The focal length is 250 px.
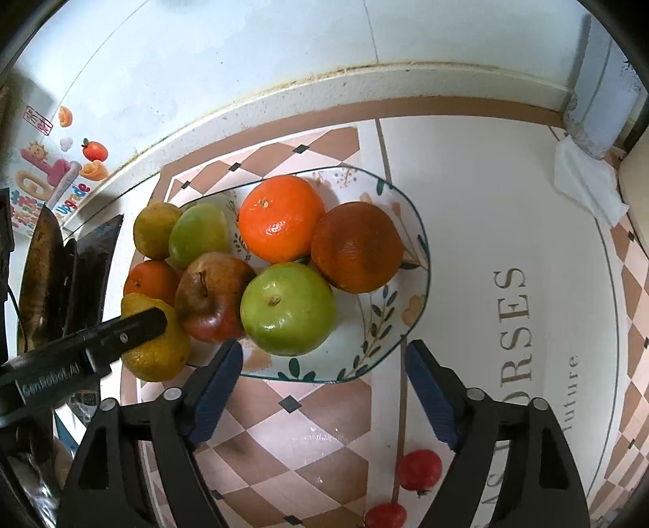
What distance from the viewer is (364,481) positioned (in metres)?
0.138

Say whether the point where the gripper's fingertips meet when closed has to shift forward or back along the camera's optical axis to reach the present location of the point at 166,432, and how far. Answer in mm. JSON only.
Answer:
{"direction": "back", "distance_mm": 78}

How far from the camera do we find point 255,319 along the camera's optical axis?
0.409 ft

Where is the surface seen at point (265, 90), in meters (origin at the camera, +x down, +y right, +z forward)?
(-0.214, -0.066, 0.228)

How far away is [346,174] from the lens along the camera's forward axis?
18.2 cm

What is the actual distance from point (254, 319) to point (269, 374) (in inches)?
2.00

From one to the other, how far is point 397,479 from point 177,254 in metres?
0.244

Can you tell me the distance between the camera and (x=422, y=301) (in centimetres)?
13.8

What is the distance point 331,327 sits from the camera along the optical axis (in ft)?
0.449

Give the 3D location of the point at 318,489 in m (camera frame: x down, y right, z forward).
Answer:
(0.168, -0.003, 0.144)

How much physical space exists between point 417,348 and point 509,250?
13.0 centimetres

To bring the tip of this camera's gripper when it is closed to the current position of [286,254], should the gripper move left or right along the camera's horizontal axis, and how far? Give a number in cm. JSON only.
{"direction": "left", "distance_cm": 2.4}

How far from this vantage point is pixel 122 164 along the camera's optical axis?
0.987 ft

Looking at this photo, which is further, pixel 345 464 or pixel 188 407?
pixel 345 464

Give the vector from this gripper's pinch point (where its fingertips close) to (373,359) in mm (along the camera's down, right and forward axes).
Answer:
(12, 29, 10)

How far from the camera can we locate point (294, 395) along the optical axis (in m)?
0.172

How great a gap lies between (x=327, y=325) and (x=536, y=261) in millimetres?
171

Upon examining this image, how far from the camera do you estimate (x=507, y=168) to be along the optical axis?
0.556 feet

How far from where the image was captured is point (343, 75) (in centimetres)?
20.3

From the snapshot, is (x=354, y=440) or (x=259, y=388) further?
(x=259, y=388)

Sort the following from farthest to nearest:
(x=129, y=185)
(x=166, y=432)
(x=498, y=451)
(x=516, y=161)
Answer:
(x=129, y=185) → (x=516, y=161) → (x=498, y=451) → (x=166, y=432)

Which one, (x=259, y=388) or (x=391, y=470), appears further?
(x=259, y=388)

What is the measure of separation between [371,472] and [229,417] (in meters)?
0.125

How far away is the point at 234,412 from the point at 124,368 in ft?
0.629

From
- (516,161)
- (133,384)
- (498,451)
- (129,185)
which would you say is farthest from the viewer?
(129,185)

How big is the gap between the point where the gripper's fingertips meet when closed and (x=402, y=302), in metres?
0.057

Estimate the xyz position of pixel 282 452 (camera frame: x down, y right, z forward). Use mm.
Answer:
(140, -32, 161)
